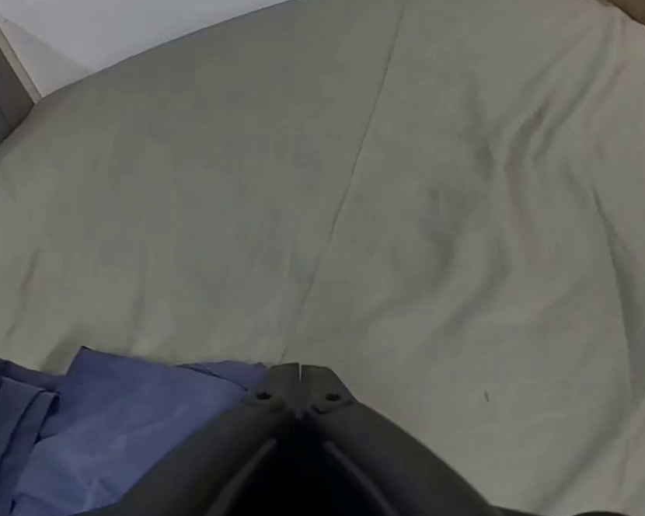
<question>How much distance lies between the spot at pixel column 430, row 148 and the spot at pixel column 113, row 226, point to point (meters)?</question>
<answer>0.359 meters.</answer>
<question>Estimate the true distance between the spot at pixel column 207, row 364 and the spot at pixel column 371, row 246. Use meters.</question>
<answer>0.150 meters.</answer>
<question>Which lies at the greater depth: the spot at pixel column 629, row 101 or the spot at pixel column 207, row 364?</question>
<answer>The spot at pixel column 629, row 101.</answer>
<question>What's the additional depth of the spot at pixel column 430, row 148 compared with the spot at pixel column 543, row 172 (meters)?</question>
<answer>0.063 meters.</answer>
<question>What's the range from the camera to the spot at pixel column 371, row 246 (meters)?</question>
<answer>0.341 meters.</answer>
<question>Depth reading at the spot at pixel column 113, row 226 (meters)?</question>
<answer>0.474 meters.</answer>
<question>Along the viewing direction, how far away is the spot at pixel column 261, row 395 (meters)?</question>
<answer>0.097 meters.</answer>
